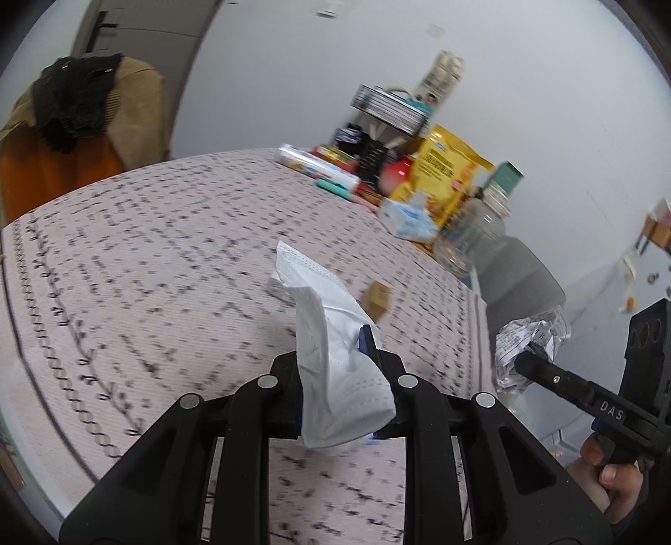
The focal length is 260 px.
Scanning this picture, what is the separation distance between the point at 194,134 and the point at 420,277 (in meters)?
1.589

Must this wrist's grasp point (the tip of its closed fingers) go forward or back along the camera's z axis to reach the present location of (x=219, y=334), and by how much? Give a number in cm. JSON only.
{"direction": "forward", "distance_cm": 8.6}

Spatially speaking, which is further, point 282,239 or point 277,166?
point 277,166

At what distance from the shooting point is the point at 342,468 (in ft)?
0.564

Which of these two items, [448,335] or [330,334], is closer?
[330,334]

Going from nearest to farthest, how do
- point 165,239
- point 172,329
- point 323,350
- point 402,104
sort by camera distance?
point 323,350, point 172,329, point 165,239, point 402,104

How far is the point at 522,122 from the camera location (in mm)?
671

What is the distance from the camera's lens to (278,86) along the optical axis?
3.273 ft

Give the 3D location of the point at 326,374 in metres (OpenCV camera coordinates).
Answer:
(-0.003, 0.033, 0.077)

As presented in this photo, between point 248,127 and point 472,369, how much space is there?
1.381 metres

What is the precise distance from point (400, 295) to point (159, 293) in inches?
13.32

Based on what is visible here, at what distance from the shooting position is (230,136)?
1.211 metres

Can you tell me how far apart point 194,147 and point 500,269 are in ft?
5.852

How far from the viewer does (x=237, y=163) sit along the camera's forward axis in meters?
0.475

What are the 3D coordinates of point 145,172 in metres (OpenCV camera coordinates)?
(-0.314, -0.160, 0.320)

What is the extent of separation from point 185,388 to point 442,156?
75.6cm

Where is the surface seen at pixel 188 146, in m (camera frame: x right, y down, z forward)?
(-0.956, -0.801, 1.354)

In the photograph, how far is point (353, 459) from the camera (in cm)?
18.2

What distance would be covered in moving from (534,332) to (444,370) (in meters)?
0.196

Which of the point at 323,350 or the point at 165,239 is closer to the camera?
the point at 323,350

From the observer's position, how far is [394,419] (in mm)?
66

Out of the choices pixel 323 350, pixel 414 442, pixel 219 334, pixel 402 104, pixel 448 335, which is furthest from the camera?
pixel 402 104

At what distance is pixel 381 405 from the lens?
0.209 feet

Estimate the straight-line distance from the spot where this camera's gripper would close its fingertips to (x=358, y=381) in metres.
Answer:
0.059

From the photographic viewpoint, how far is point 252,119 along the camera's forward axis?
1.122m

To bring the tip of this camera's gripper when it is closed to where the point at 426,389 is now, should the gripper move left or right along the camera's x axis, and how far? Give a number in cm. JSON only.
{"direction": "right", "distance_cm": 2.9}

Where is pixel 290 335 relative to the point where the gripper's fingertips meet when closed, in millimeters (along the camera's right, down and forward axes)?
(-45, 33, 125)
